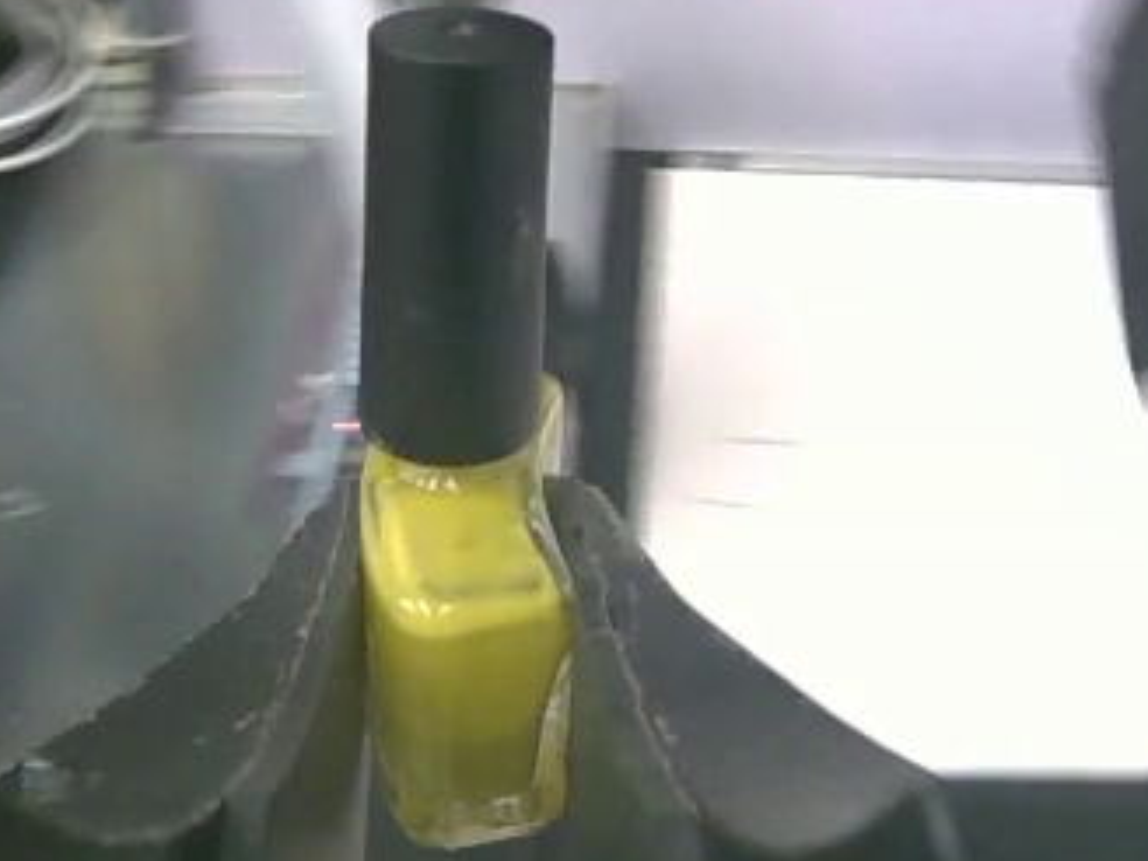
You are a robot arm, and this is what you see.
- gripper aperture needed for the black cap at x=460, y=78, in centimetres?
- 1.4 centimetres
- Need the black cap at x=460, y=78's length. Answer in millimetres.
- 36 millimetres
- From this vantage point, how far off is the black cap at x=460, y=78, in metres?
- 0.099 metres
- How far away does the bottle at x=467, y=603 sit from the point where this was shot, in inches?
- 4.2 inches
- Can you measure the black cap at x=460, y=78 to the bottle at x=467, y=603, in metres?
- 0.040 metres
